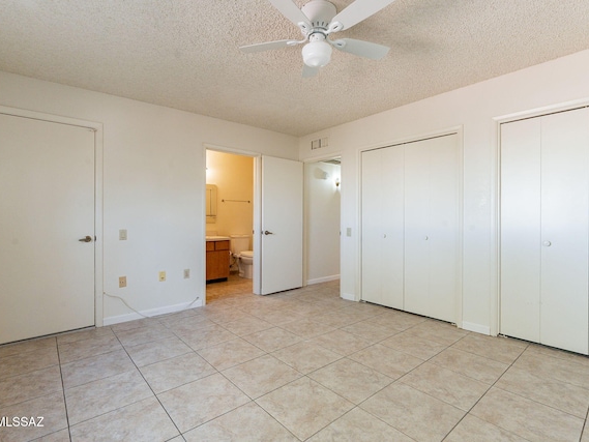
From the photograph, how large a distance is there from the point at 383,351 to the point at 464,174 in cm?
192

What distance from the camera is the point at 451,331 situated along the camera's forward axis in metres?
3.00

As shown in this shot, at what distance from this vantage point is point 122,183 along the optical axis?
124 inches

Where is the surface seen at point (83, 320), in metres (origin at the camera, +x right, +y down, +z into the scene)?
(-2.16, 1.01, 2.92)

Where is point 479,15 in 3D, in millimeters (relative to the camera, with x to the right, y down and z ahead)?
(1198, -1335, 1947)

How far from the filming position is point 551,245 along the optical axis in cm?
261

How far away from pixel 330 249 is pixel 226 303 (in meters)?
2.18

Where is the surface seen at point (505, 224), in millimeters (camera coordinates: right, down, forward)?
(1971, 30, 2818)

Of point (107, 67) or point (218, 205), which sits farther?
point (218, 205)

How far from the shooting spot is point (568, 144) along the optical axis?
2522 millimetres

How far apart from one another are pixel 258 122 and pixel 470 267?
3.11 meters

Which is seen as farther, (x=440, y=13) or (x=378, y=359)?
(x=378, y=359)

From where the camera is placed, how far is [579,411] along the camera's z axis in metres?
1.78

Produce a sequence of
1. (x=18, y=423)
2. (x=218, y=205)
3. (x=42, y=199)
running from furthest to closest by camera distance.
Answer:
(x=218, y=205) > (x=42, y=199) > (x=18, y=423)

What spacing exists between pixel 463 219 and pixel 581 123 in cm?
115

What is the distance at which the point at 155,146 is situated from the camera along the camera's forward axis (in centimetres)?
338

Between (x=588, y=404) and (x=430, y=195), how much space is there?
2.08m

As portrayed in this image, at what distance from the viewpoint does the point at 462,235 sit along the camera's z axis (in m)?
3.07

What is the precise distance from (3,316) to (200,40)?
2.92 m

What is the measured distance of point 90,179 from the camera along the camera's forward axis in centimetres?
295

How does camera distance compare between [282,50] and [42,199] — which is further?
[42,199]

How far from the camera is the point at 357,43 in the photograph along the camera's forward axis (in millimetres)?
1896

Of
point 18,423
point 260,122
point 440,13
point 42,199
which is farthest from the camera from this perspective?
point 260,122
